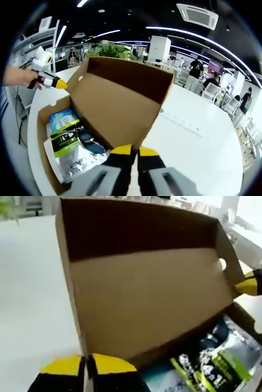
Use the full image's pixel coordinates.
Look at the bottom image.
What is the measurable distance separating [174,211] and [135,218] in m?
0.066

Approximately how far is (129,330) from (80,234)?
114mm

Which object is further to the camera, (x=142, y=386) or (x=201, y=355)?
(x=201, y=355)

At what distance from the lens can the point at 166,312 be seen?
8.09 inches

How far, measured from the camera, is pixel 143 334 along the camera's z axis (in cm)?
18.2

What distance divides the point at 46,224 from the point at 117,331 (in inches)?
27.59

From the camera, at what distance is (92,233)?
0.575 feet

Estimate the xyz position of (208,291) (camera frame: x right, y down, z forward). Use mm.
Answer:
(127, -2, 258)

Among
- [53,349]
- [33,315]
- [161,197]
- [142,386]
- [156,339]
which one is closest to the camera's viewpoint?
[142,386]

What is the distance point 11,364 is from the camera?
193mm

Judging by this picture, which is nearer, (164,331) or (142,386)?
(142,386)

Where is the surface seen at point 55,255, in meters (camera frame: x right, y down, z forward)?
(-0.220, -0.114, 0.456)

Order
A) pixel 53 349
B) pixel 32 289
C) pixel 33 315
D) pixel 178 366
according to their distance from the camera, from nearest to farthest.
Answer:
1. pixel 178 366
2. pixel 53 349
3. pixel 33 315
4. pixel 32 289

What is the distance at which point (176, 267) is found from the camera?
0.784 feet

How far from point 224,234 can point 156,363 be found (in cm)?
26.5

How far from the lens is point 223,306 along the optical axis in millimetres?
271

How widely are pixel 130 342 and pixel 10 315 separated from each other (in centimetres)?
23.7

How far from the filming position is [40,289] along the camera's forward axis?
0.333m

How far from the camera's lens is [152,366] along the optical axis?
0.216 meters

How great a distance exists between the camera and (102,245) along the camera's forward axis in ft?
0.620

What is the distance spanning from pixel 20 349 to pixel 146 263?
0.229m

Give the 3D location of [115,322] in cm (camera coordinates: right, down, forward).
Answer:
(-1.6, 2.9, 17.3)
